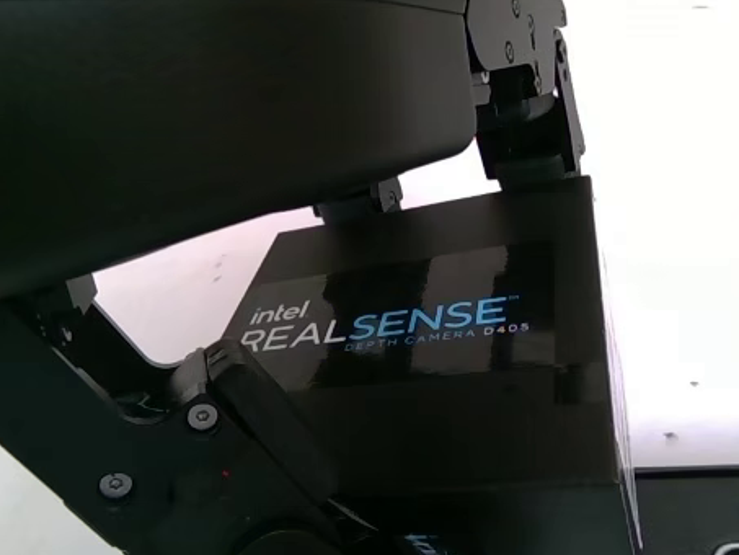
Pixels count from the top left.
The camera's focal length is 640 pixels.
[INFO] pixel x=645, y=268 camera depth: 26.4 centimetres.
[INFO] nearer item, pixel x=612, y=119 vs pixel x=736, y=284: Pixel x=736, y=284.
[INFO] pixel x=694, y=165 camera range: 29.7 centimetres.
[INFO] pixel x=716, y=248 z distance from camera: 26.2 centimetres.
